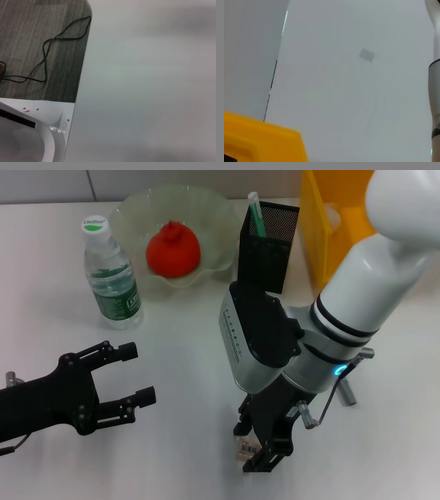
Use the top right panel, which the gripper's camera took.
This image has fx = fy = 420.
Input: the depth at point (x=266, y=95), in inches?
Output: Approx. 37.6 in.
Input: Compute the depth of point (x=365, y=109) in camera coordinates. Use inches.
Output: Approx. 35.9 in.
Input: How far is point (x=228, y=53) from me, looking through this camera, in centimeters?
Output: Approx. 77.3 cm.
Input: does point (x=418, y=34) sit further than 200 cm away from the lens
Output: No.
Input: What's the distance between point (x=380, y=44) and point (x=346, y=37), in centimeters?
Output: Approx. 7.4 cm.
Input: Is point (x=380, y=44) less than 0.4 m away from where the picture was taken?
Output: No.
